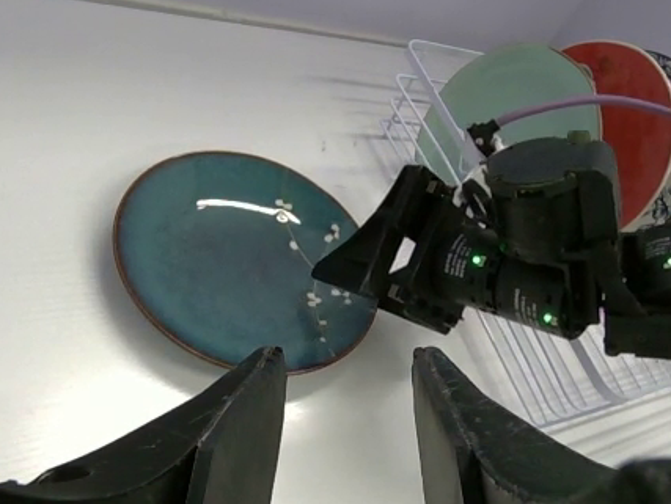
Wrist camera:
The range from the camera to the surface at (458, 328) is 56.1 cm.
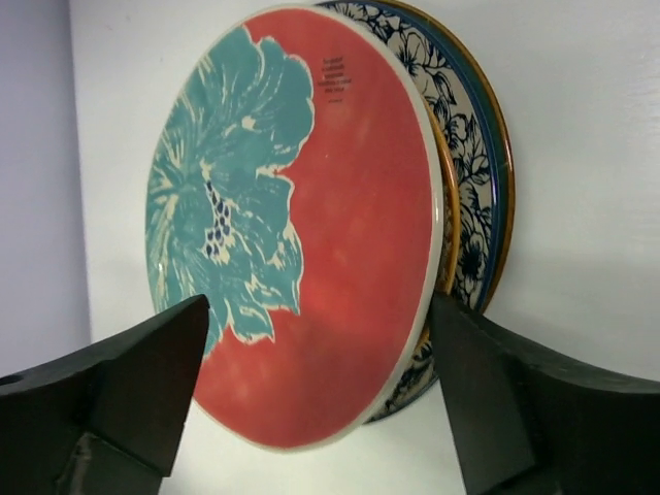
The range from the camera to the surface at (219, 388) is 22.6 cm.
